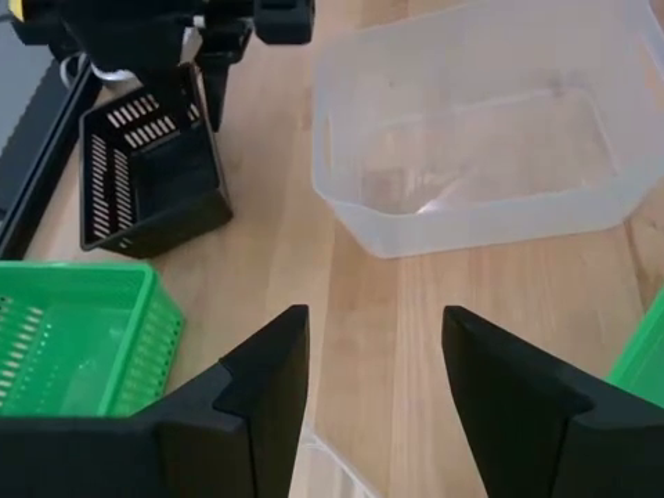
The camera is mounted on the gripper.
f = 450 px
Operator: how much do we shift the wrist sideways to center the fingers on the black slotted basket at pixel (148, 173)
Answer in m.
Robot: 0.19 m left.
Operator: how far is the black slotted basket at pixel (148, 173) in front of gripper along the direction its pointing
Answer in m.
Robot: Approximately 0.32 m.
